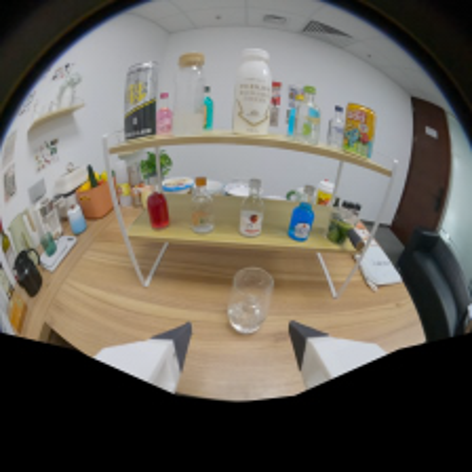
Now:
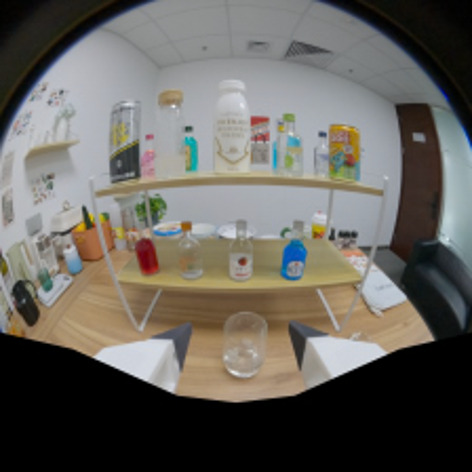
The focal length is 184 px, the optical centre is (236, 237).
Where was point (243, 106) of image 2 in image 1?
[266, 73]
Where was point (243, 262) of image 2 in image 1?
[254, 219]
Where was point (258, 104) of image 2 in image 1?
[271, 69]
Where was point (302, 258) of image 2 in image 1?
[309, 221]
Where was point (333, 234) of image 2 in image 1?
[338, 204]
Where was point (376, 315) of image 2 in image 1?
[371, 289]
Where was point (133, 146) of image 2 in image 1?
[150, 104]
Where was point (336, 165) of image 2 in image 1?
[350, 140]
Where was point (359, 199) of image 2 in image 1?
[365, 173]
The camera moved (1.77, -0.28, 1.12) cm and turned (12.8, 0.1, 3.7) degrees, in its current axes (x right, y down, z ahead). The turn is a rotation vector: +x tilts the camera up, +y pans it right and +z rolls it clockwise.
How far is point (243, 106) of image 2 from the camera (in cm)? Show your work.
Match in image 1: (266, 73)
Lens distortion: too large to triangulate
Depth by eye ≈ 20.2 cm
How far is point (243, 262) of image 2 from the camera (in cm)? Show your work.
Match in image 1: (254, 219)
Lens distortion: small
Corrected for the turn = (254, 219) rotated by (-12.8, -0.1, -3.7) degrees = (254, 259)
Parallax in x = 254 - 243 = 11 px
Pixels from centre = 254 - 236 = 18 px
Depth = (focal length × move right - pixels from centre × move ahead) / parallax = (184 × 1.77 - 18 × 1.12) / 11 = (325.68 - 20.16) / 11 = 305.52 / 11 = 27.8 cm
